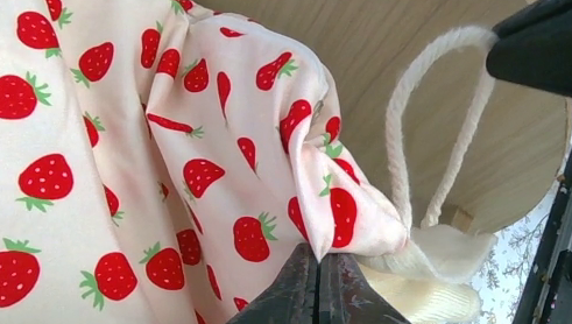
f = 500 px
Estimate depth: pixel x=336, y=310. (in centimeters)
8.9
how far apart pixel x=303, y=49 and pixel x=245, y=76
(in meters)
0.024
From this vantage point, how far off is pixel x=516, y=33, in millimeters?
154
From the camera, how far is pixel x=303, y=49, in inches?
6.8
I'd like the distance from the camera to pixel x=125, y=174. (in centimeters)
20.8
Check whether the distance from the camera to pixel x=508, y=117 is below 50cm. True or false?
True
